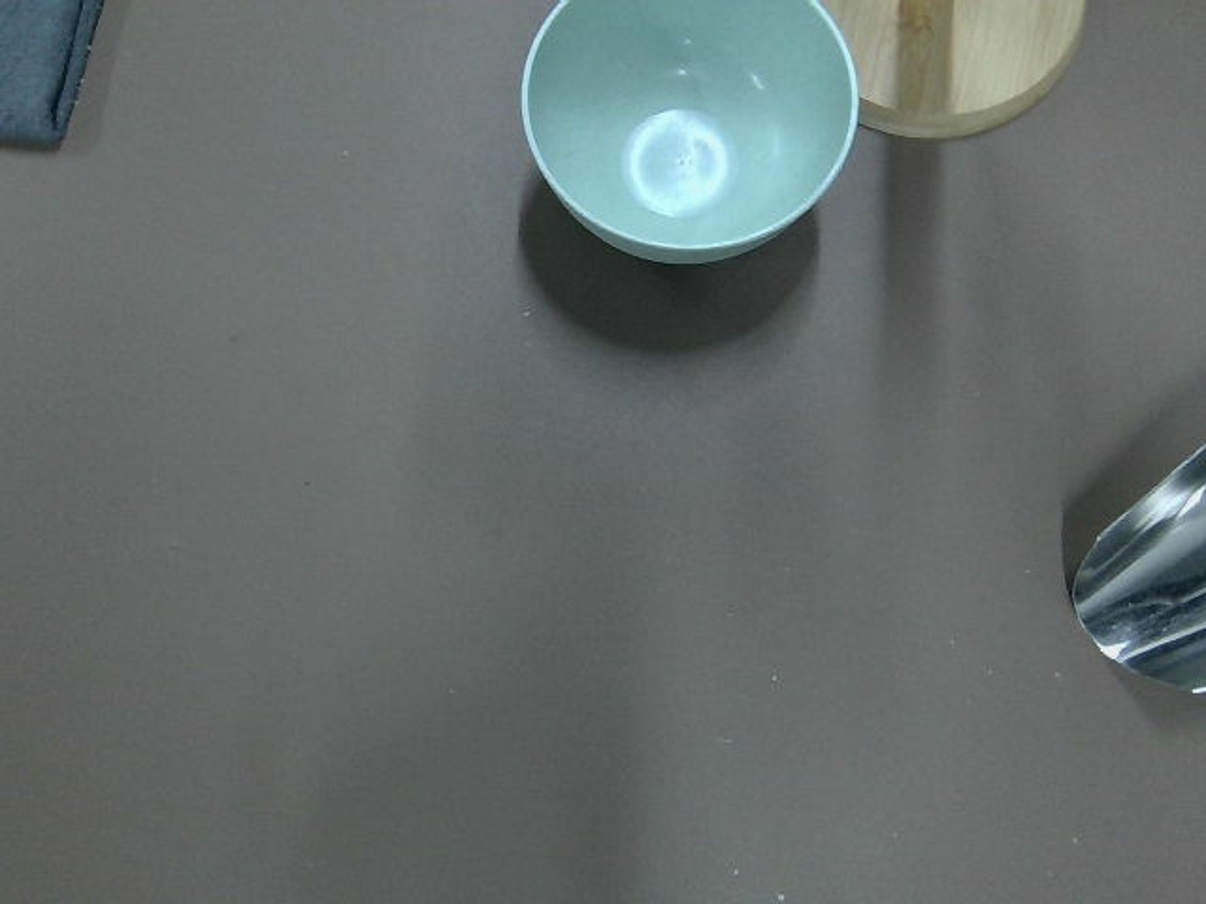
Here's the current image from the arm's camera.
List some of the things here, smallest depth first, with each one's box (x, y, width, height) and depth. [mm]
- shiny metal scoop: [1072, 446, 134, 247], 344 mm
- light green bowl: [522, 0, 335, 264], 394 mm
- round wooden board: [825, 0, 260, 137], 398 mm
- dark blue cloth: [0, 0, 104, 145], 415 mm

